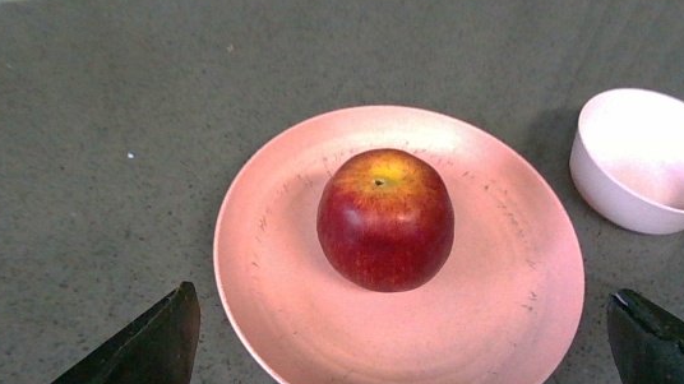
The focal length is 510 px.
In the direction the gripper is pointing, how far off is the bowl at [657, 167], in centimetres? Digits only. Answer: 27.6
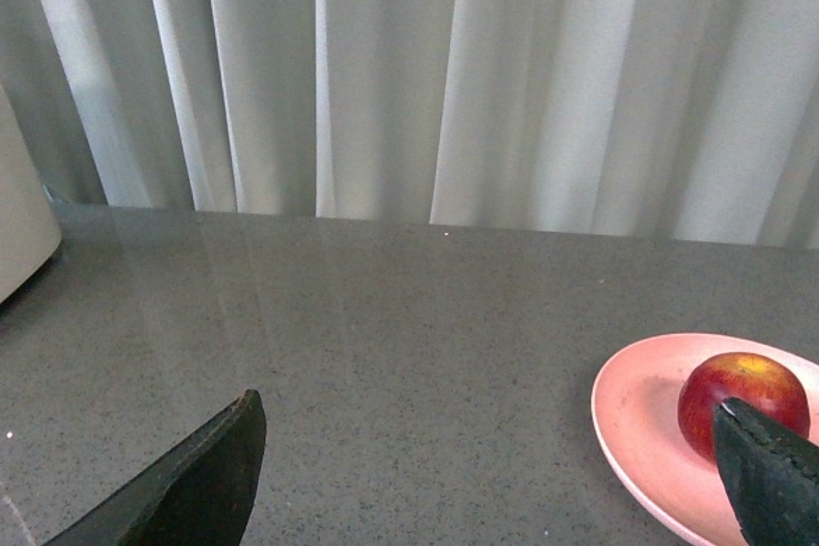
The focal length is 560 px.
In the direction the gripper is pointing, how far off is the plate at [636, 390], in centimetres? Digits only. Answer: 27.8
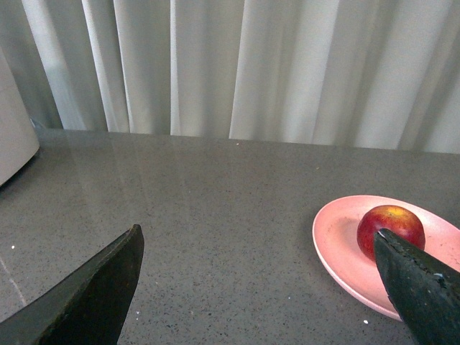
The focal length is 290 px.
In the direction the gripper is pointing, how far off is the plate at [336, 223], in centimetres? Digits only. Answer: 28.1
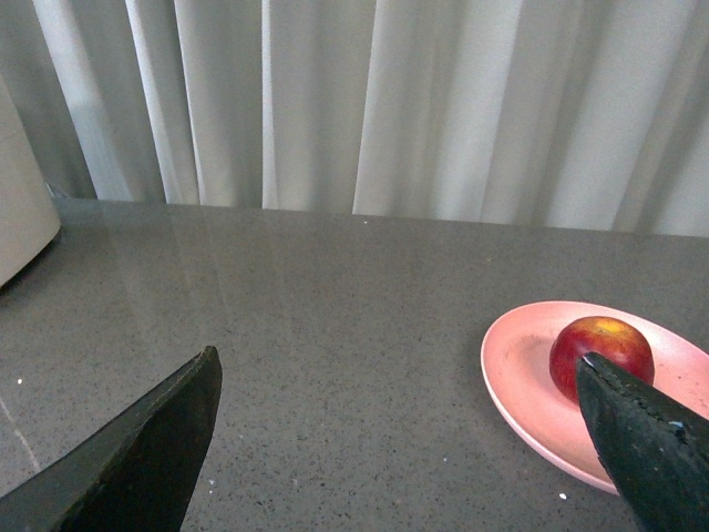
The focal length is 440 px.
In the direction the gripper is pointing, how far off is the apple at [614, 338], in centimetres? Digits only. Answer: 20.9
